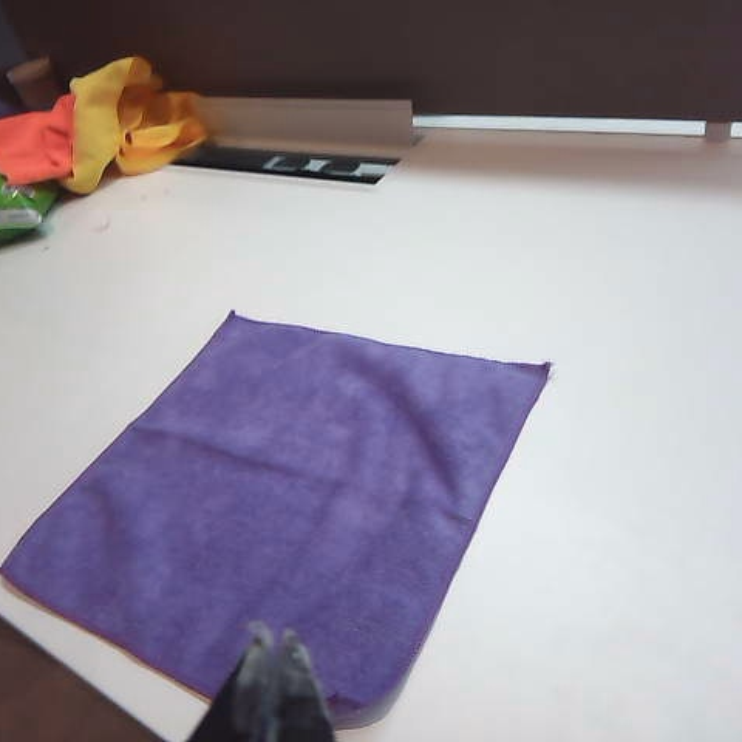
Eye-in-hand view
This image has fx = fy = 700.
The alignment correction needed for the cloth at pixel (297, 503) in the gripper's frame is 28 mm to the left and 239 mm down.
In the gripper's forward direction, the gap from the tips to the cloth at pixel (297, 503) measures 289 mm.
